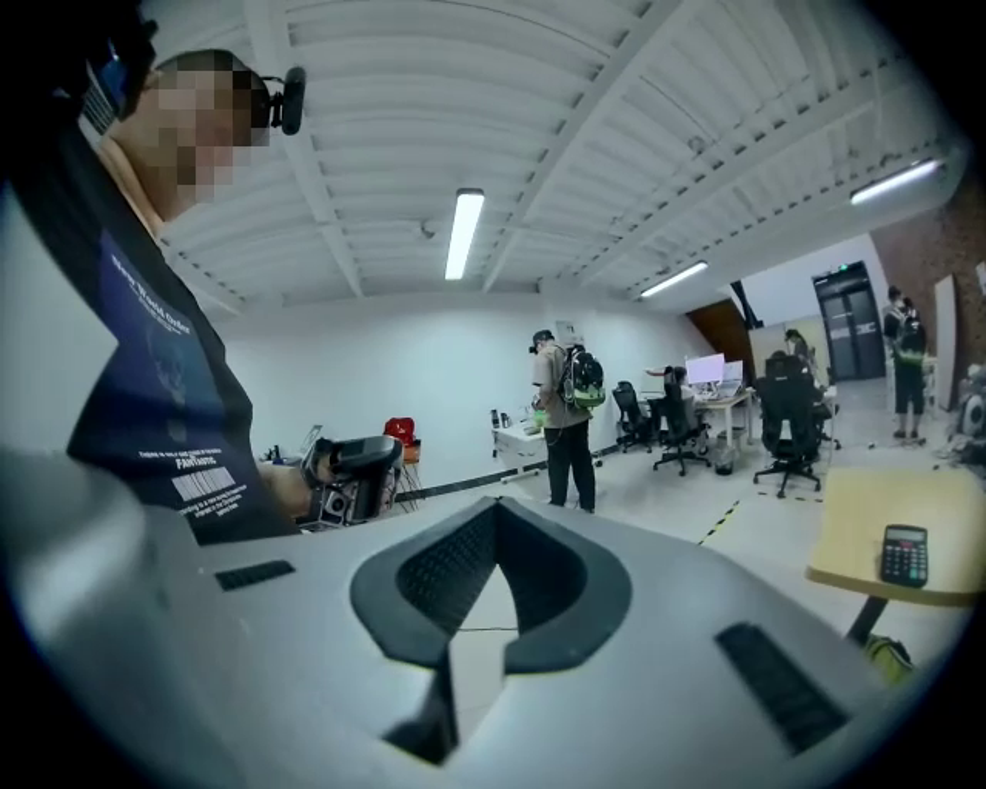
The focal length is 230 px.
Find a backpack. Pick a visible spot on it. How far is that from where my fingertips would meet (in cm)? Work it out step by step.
Where the fingertips would meet: at (482, 494), depth ≈ 10.7 cm
Backpack: at (580, 387), depth ≈ 168.6 cm
Forward = object depth - fingertip depth = 168.6 - 10.7 = 157.9 cm
Right of the fingertips ≈ 63.3 cm
Down from the fingertips ≈ -3.7 cm
Distance = √(forward² + right² + down²) = √(157.9² + 63.3² + (-3.7)²) = 170.2 cm
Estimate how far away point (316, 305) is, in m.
2.595
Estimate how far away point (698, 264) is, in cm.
231.6
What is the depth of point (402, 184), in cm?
143.9
